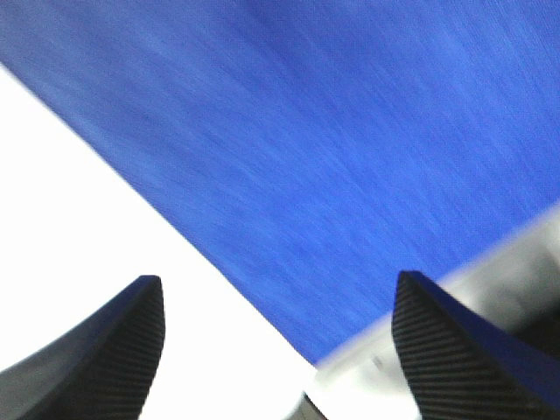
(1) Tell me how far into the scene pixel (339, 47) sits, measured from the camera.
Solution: 7.8in
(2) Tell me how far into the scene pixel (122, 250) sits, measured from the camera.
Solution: 9.1in
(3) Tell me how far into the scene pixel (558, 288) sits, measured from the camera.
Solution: 17.9in
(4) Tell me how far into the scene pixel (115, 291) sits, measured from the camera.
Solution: 9.4in
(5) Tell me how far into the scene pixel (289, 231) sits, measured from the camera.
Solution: 9.2in
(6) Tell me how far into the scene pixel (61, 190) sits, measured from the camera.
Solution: 8.4in
